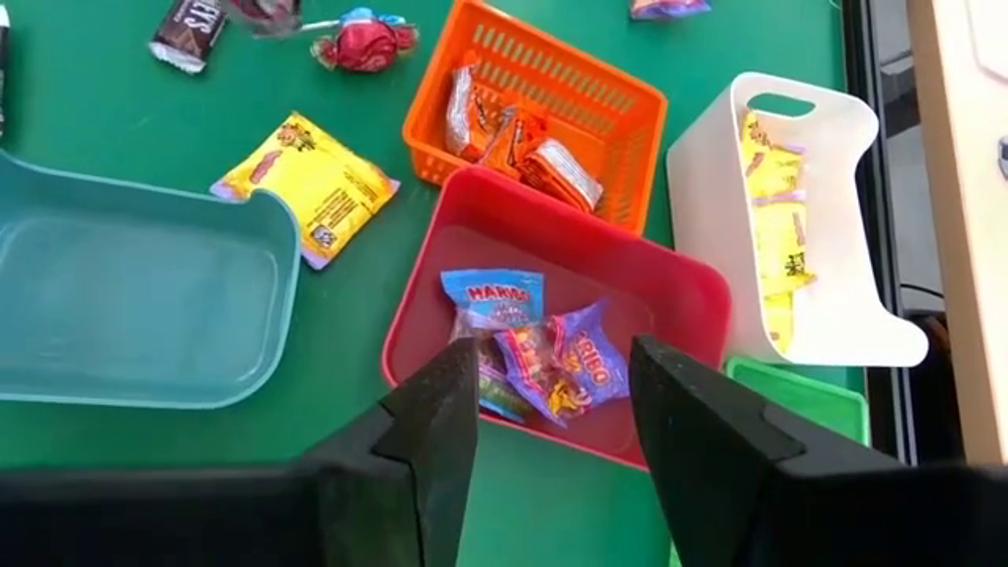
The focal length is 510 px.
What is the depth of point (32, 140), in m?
0.269
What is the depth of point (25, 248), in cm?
25.3
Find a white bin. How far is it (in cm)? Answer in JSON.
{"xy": [860, 322], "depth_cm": 36.3}
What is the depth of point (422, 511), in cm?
6.4
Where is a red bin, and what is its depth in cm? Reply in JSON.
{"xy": [692, 284], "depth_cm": 32.2}
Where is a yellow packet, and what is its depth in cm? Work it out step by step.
Location: (307, 180)
Opposite edges: (255, 150), (360, 228)
Size in the image = sqrt((360 - 255)^2 + (228 - 150)^2) = 131 px
True size: about 7.4 cm
Distance = focal length * true size / size in the image = 510 * 7.4 / 131 = 28.8 cm
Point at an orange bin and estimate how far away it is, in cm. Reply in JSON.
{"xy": [613, 95], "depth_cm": 34.9}
